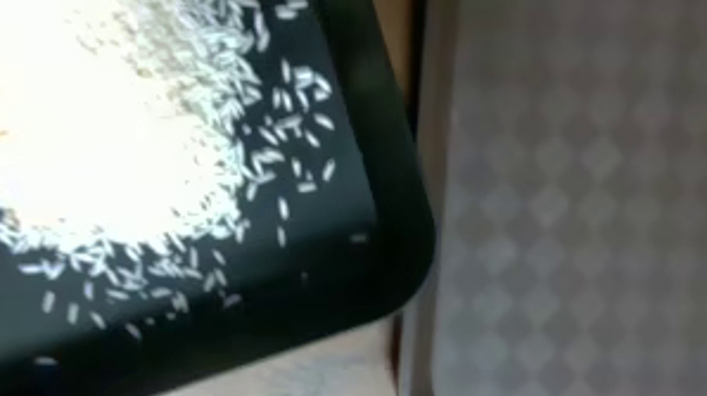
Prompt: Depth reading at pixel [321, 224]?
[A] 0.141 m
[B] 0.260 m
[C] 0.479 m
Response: B

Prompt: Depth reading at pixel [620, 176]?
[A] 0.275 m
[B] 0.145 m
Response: A

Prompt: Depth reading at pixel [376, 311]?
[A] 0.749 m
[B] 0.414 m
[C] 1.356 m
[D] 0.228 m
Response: D

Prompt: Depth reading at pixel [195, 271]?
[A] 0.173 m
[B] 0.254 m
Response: B

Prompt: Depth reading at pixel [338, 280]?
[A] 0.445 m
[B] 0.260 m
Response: B

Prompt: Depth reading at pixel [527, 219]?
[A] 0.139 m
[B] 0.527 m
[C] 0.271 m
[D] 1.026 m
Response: C

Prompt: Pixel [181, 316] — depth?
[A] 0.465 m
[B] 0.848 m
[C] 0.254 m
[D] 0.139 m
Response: C

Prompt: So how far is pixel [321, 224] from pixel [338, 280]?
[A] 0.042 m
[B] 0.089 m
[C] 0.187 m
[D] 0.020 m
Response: D

